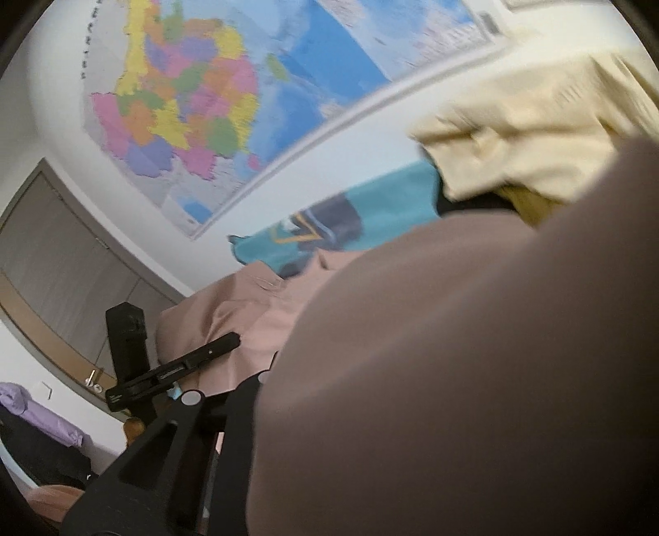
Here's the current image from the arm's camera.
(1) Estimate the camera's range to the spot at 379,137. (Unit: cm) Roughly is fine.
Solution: 30
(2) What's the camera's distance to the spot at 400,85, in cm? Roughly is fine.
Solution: 23
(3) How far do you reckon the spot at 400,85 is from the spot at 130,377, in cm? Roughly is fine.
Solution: 44
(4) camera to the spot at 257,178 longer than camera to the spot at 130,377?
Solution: Yep.
